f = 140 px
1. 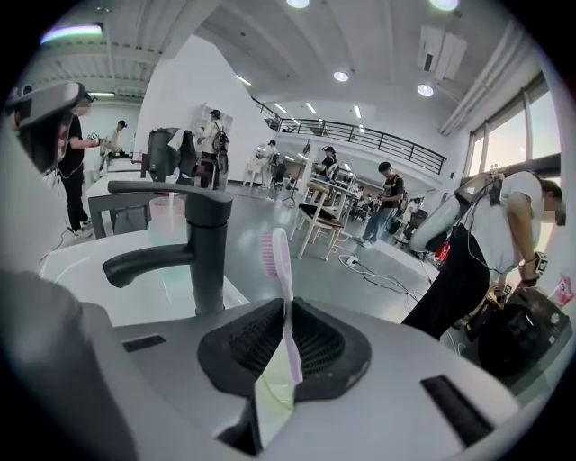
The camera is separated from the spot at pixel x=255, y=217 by 1.95 metres.
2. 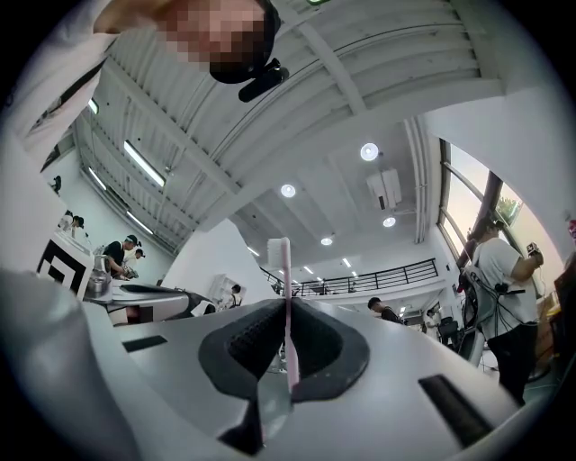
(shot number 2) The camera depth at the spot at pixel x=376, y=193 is 4.19 metres.
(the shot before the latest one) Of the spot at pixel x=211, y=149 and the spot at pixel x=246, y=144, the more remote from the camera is the spot at pixel x=246, y=144.
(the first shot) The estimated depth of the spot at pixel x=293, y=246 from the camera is 1.49 metres.
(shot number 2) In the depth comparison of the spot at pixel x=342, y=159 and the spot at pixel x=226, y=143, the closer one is the spot at pixel x=226, y=143.
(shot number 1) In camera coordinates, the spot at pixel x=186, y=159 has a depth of 1.51 metres.
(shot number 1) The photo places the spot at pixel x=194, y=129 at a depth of 2.31 metres.
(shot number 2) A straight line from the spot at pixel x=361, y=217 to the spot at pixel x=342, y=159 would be 2.97 metres long.
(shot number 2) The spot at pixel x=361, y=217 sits 5.91 metres from the camera.
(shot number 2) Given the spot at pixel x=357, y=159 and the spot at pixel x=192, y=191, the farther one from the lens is the spot at pixel x=357, y=159.
